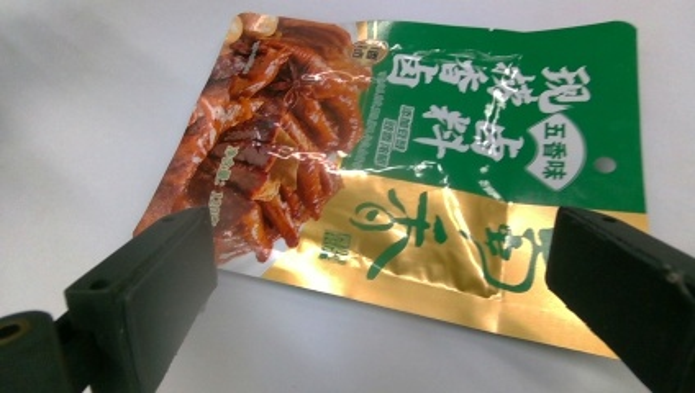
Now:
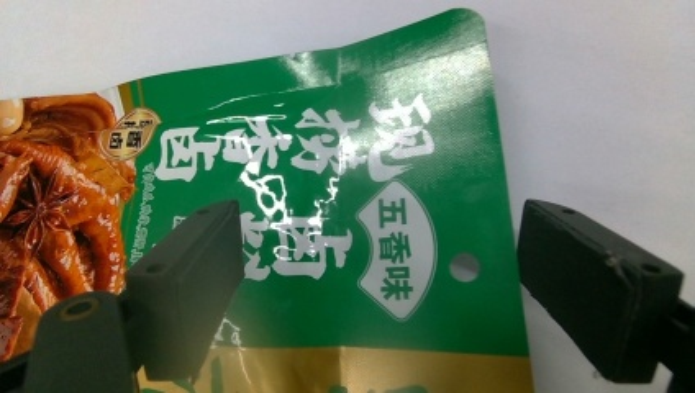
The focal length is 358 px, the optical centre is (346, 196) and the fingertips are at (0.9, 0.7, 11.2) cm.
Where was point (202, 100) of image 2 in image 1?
[423, 42]
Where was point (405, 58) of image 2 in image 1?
[574, 45]
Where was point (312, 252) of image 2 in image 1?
[495, 145]
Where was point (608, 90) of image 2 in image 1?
out of view
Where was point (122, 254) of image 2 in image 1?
[359, 120]
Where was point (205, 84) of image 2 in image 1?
[426, 33]
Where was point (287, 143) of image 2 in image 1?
[485, 78]
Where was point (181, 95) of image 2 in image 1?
[407, 36]
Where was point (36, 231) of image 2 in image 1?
[292, 96]
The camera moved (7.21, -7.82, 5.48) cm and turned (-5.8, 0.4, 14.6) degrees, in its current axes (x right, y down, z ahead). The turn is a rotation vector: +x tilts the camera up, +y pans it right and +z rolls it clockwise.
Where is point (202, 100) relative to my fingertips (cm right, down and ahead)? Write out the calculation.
Same point in image 1: (423, 42)
Lens distortion: small
Corrected for the turn = (423, 42) rotated by (5.8, -0.4, -14.6) degrees = (376, -18)
Shift in x = 376 − 202 = 174 px
Pixels from centre = 376 − 346 = 30 px
Depth = (focal length × move right − pixels from centre × move ahead) ÷ shift = (358 × 7.21 − 30 × 5.48) ÷ 174 = (2581.18 − 164.4) ÷ 174 = 2416.78 ÷ 174 = 13.9 cm
Right of the camera = (x − centre x) × depth ÷ focal length = (202 − 346) × 13.9 ÷ 358 = -5.6 cm
Down from the camera = (y − centre y) × depth ÷ focal length = (100 − 196) × 13.9 ÷ 358 = -3.7 cm
Offset = (right, down, depth) − fingertips = (-5.6, -3.7, 13.9) − (0.9, 0.7, 11.2) = (-6.5, -4.4, 2.7) cm
Would the fingertips close on that exact spot? no
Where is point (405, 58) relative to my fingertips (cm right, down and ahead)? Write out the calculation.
Same point in image 1: (574, 45)
Lens distortion: small
Corrected for the turn = (574, 45) rotated by (5.8, -0.4, -14.6) degrees = (531, -55)
Shift in x = 531 − 405 = 126 px
Pixels from centre = 531 − 346 = 185 px
Depth = (focal length × move right − pixels from centre × move ahead) ÷ shift = (358 × 7.21 − 185 × 5.48) ÷ 126 = (2581.18 − 1013.8) ÷ 126 = 1567.38 ÷ 126 = 12.4 cm
Right of the camera = (x − centre x) × depth ÷ focal length = (405 − 346) × 12.4 ÷ 358 = 2.0 cm
Down from the camera = (y − centre y) × depth ÷ focal length = (58 − 196) × 12.4 ÷ 358 = -4.8 cm
Offset = (right, down, depth) − fingertips = (2.0, -4.8, 12.4) − (0.9, 0.7, 11.2) = (1.1, -5.5, 1.2) cm
Would the fingertips close on that exact spot? no
